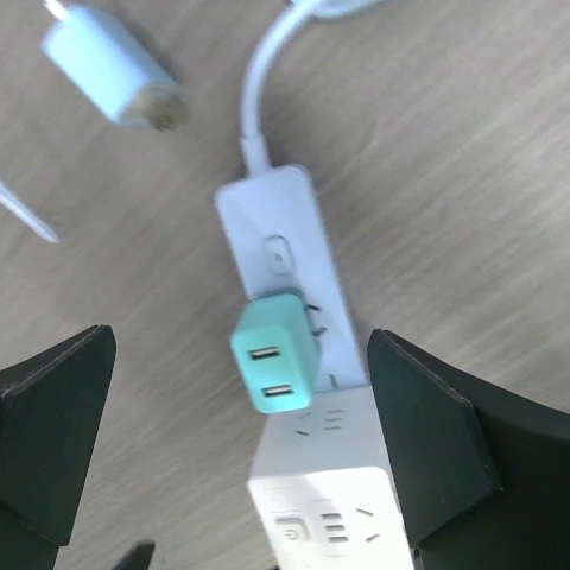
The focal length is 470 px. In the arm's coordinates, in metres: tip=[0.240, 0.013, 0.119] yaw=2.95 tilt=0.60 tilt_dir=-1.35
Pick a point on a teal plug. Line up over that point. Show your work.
Teal plug: at (273, 343)
Spot straight below the gripper: (285, 272)
Offset right in the image ≈ 0.004 m
Offset up in the image ≈ -0.016 m
Image right, in the arm's axes = (cos(yaw), sin(yaw)) = (cos(2.95), sin(2.95)) = (-0.982, 0.190)
Image up, in the arm's axes = (-sin(yaw), cos(yaw)) = (-0.190, -0.982)
Move = offset right * image right + offset up * image up = 0.004 * (-0.982, 0.190) + (-0.016) * (-0.190, -0.982) = (-0.001, 0.016) m
Goal = tip + move = (0.240, 0.013) + (-0.001, 0.016) = (0.239, 0.029) m
Distance to move = sqrt((-0.001)^2 + 0.016^2) = 0.016 m
Lined up before moving (within 0.02 m)? 0.016 < 0.02, so yes
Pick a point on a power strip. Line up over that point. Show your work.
Power strip: at (321, 487)
Spot straight below the gripper: (285, 272)
Offset right in the image ≈ 0.028 m
Offset up in the image ≈ -0.073 m
Image right, in the arm's axes = (cos(yaw), sin(yaw)) = (cos(2.95), sin(2.95)) = (-0.982, 0.190)
Image up, in the arm's axes = (-sin(yaw), cos(yaw)) = (-0.190, -0.982)
Move = offset right * image right + offset up * image up = 0.028 * (-0.982, 0.190) + (-0.073) * (-0.190, -0.982) = (-0.014, 0.077) m
Goal = tip + move = (0.240, 0.013) + (-0.014, 0.077) = (0.226, 0.090) m
Distance to move = sqrt((-0.014)^2 + 0.077^2) = 0.078 m
Lined up before moving (within 0.02 m)? 0.078 >= 0.02, so no
